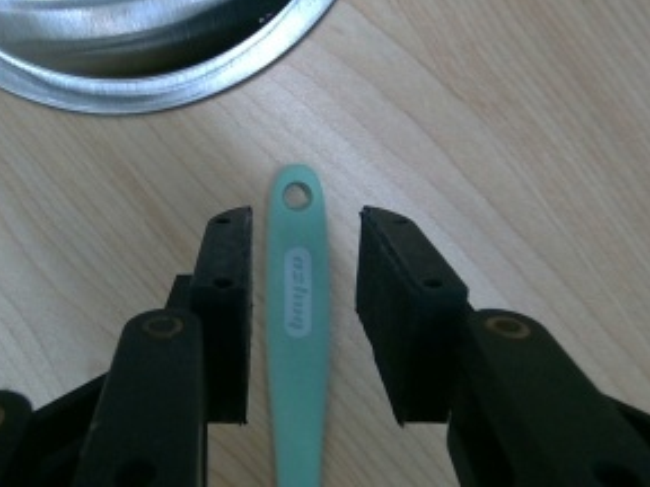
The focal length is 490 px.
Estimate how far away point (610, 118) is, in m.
0.140
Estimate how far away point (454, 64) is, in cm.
13.9
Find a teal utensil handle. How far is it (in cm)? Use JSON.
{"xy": [296, 251], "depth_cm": 13.7}
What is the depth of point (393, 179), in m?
0.141
